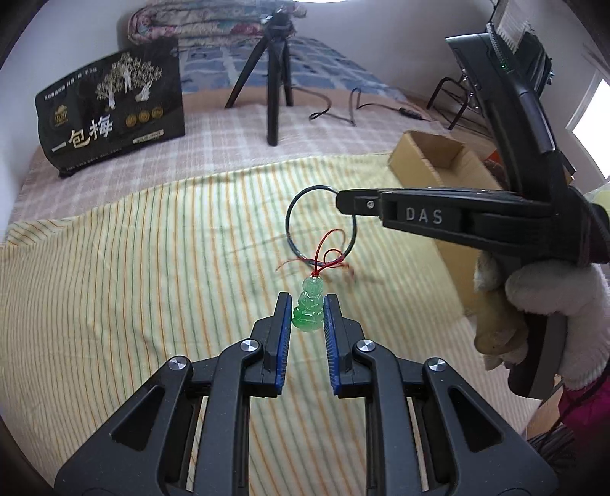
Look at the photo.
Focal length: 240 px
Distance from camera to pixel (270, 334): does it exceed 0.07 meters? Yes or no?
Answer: Yes.
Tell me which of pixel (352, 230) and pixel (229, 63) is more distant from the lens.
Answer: Pixel (229, 63).
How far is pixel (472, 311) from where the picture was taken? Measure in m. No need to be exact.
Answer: 0.21 meters.
